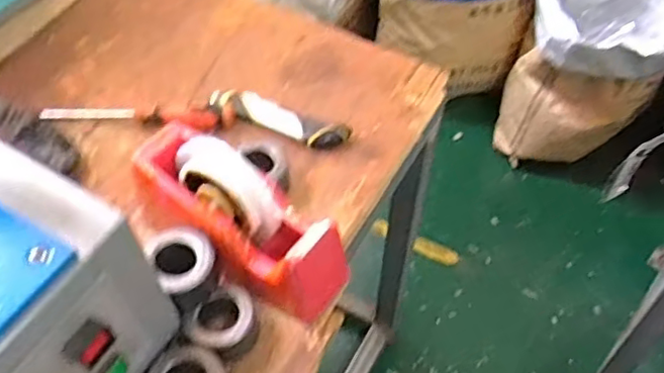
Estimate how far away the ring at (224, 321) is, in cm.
55.0
